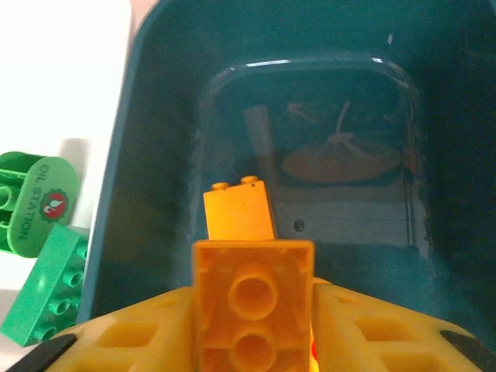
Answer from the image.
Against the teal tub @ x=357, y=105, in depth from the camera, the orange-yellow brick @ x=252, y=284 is closer.
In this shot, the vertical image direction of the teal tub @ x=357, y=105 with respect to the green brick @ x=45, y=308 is up.
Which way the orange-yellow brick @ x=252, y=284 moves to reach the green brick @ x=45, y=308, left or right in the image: left.
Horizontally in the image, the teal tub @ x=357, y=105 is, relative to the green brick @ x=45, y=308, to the right.
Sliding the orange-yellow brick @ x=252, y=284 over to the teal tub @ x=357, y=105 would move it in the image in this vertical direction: up.
